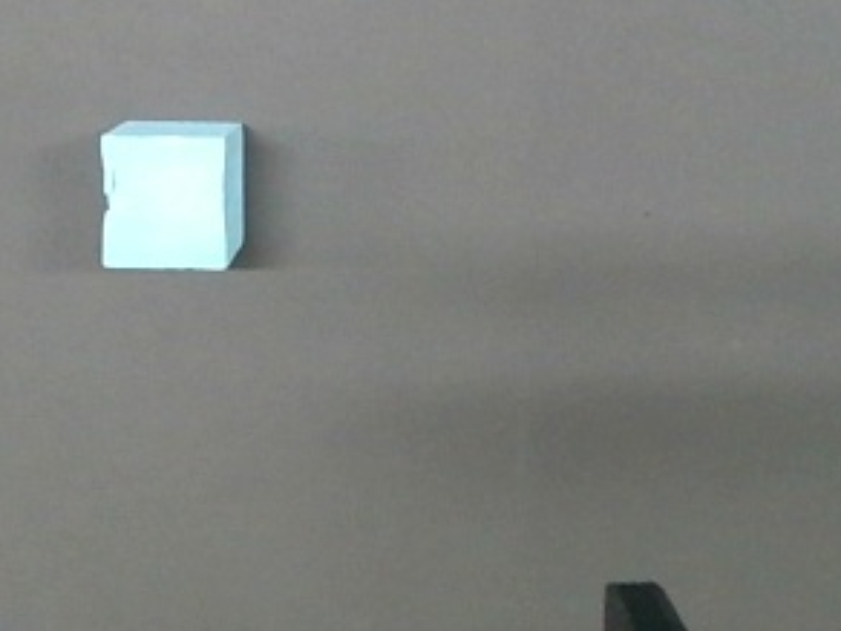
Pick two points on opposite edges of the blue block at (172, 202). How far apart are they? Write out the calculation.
Actual span: about 6.8 cm
Endpoints: (172, 122), (172, 269)
Span in pixels = 269 - 122 = 147 px
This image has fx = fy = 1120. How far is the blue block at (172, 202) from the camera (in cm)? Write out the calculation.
Depth = focal length * actual span / span in pixels = 1120 * 6.8 / 147 = 51.8 cm
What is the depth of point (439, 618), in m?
0.61
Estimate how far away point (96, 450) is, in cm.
59.6
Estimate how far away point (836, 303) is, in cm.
57.0
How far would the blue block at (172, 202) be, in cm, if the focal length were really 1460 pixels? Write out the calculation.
Depth = focal length * actual span / span in pixels = 1460 * 6.8 / 147 = 67.5 cm
